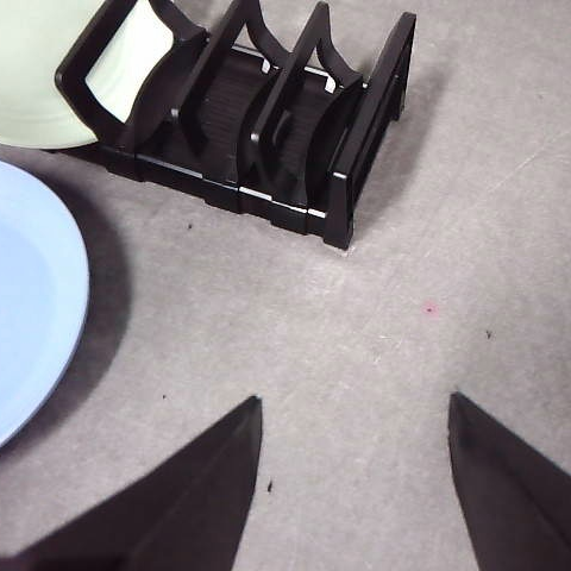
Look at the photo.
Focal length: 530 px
> how far left-right is the blue plate at (10,309) relative to the hand
Left 20.1 cm.
> how far do the fingers have to go forward to get to the blue plate at (10,309)
Approximately 18.4 cm.
